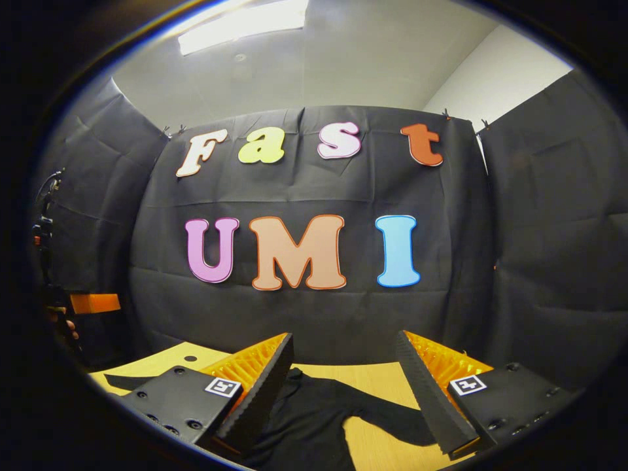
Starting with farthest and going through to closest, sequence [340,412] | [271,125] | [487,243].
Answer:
[271,125] → [487,243] → [340,412]

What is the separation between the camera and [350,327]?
0.707m

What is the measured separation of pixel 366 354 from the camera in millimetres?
673

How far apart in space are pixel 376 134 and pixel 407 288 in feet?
2.470

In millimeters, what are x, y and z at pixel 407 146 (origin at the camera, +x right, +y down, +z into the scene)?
(394, -460, 813)

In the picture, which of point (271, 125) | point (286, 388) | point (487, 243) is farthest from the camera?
point (271, 125)

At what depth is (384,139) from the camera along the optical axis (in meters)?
0.832

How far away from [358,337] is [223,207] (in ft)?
2.664

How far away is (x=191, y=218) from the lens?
859 mm

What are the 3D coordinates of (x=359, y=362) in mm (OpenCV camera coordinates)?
(160, 544, 670)

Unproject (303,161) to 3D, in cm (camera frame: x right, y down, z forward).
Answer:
(-5.3, -36.3, 88.7)

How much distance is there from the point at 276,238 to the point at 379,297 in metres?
0.450

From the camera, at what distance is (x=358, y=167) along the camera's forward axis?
823mm

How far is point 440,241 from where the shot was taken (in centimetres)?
71.5

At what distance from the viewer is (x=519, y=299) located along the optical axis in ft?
1.760

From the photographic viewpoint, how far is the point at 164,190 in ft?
2.800

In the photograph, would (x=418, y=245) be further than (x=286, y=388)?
Yes

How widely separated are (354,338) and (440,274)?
42.5 cm

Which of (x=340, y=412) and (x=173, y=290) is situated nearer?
(x=340, y=412)

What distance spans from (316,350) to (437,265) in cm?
59.2

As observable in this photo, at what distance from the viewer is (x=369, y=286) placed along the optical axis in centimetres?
72.7

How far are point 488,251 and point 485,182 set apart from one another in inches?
14.63
